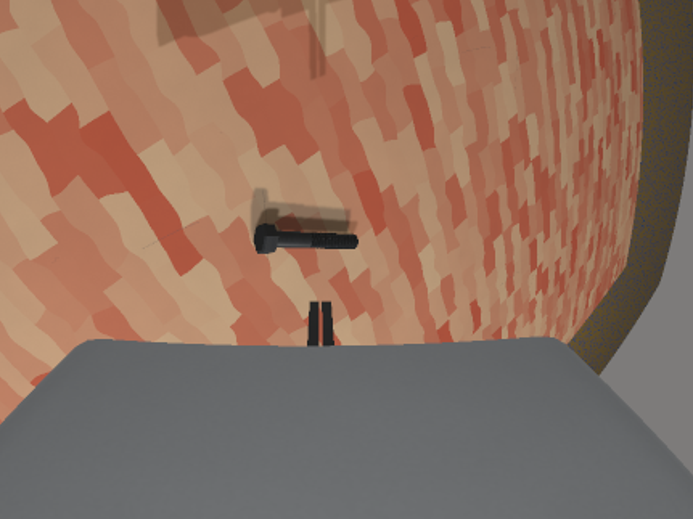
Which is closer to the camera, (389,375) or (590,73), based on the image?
(389,375)

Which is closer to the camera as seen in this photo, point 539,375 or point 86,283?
point 539,375

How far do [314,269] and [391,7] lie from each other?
0.174 metres

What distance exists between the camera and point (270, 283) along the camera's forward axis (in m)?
0.249

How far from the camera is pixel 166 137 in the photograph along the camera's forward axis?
0.178 m

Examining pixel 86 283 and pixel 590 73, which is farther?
pixel 590 73

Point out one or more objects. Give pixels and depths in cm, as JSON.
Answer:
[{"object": "bolt", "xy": [272, 240], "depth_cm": 21.8}]

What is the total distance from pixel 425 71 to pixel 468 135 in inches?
2.72

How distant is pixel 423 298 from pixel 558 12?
30.3cm

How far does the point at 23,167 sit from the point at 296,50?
15.1 centimetres

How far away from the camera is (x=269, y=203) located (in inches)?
8.88

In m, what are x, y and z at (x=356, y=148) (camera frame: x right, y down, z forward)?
(0.006, -0.068, 0.243)

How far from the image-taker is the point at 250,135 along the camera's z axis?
203mm

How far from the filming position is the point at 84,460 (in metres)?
0.037

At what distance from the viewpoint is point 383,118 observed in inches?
9.63

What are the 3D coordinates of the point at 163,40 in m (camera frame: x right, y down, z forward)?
(-0.084, -0.102, 0.157)

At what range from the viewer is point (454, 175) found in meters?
0.302

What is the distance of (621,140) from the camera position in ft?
1.573
